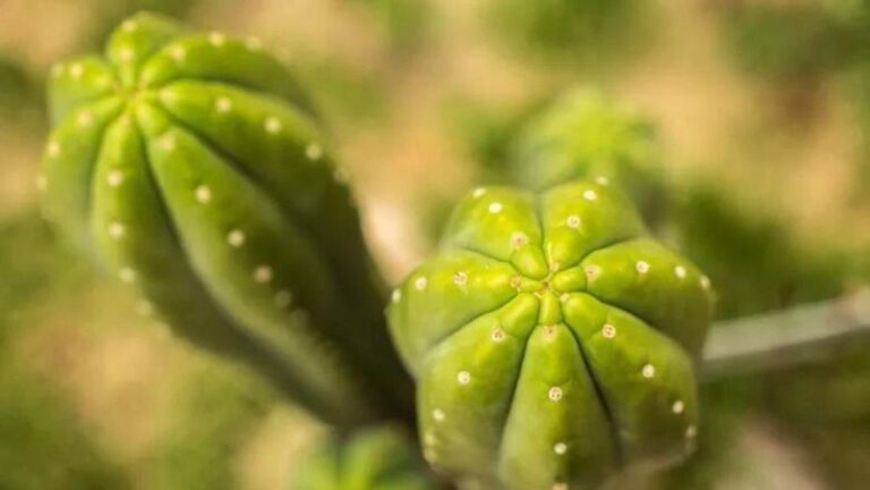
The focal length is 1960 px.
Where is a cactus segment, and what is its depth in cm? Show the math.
Position in the image: (224, 212)
Endpoints: (95, 59), (391, 416)
Size in pixels = sqrt((391 - 95)**2 + (416 - 59)**2) = 464 px
Real size ~ 13.0 cm
Depth = focal length * real size / size in pixels = 1960 * 13.0 / 464 = 54.9 cm
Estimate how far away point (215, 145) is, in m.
0.53
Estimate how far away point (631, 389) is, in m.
0.49
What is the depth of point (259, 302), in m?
0.56
